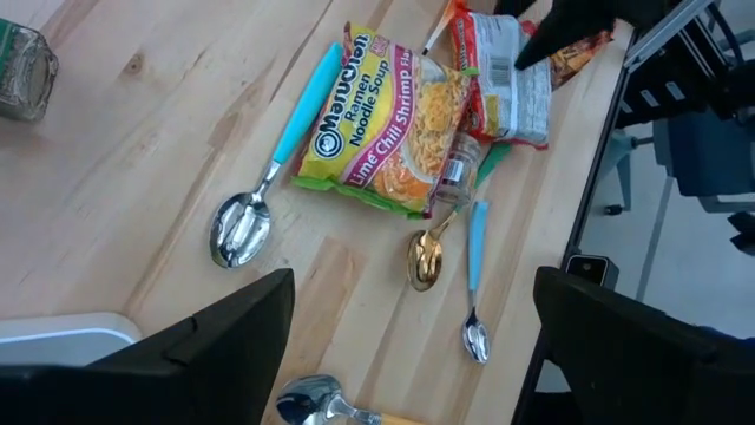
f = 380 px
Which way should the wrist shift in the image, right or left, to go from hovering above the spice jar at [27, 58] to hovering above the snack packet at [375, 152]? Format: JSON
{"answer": "right"}

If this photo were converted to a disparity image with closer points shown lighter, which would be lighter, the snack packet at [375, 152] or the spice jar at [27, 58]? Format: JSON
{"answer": "the spice jar"}

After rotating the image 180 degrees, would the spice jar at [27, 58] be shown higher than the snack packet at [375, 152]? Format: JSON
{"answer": "no"}

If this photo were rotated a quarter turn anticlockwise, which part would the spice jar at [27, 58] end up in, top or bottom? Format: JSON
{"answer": "bottom"}

